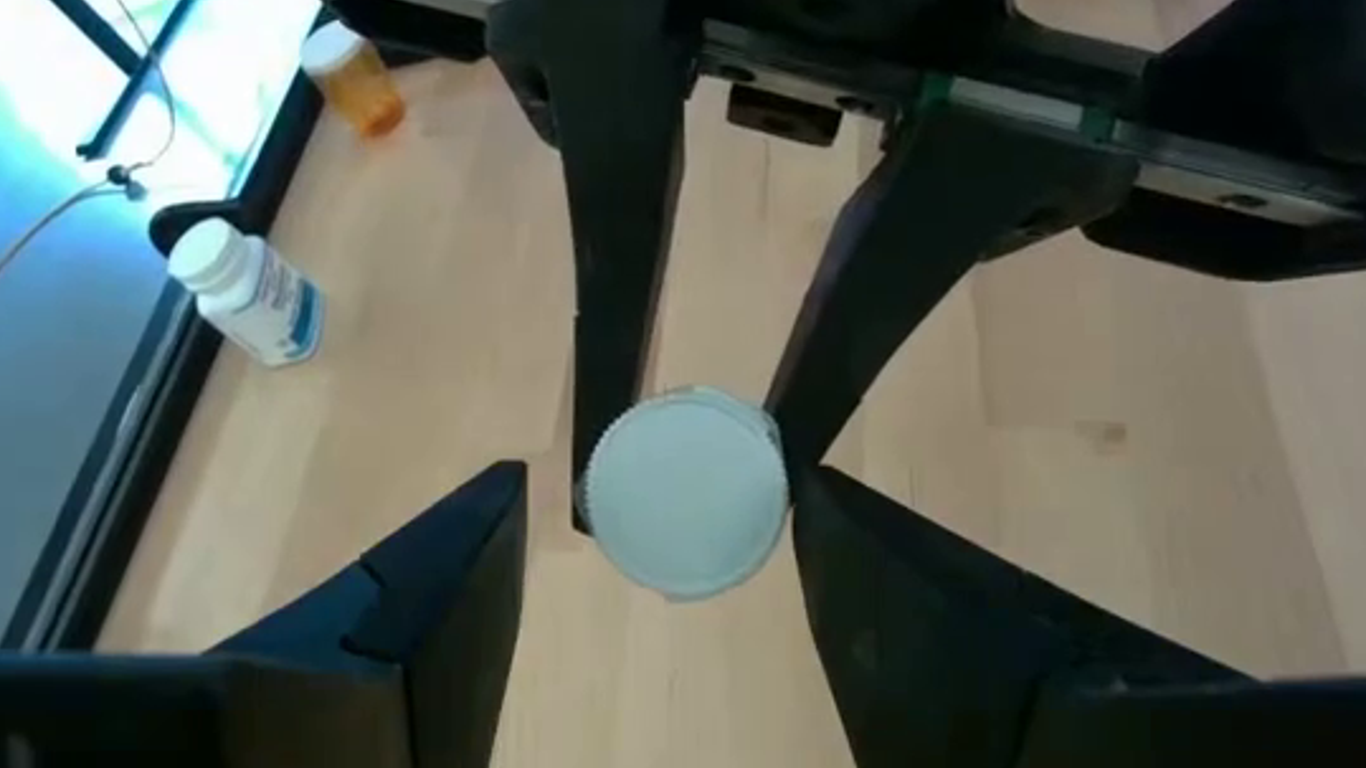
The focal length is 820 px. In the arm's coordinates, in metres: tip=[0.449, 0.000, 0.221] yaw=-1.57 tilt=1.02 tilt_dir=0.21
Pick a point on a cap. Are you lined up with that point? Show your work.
Cap: pixel (688, 490)
Spot straight below the gripper: (666, 505)
Gap right in the image ≈ 0.003 m
Gap up in the image ≈ 0.002 m
Image right, in the arm's axes = (cos(yaw), sin(yaw)) = (cos(-1.57), sin(-1.57)) = (0.001, -1.000)
Image up, in the arm's axes = (-sin(yaw), cos(yaw)) = (1.000, 0.001)
Move = gap right * image right + gap up * image up = 0.003 * (0.001, -1.000) + 0.002 * (1.000, 0.001) = (0.002, -0.003) m
Target = tip + move = (0.449, 0.000) + (0.002, -0.003) = (0.451, -0.003) m
Distance to move = sqrt(0.002^2 + (-0.003)^2) = 0.004 m
Lined up (within 0.02 m)? 0.004 < 0.02, so yes
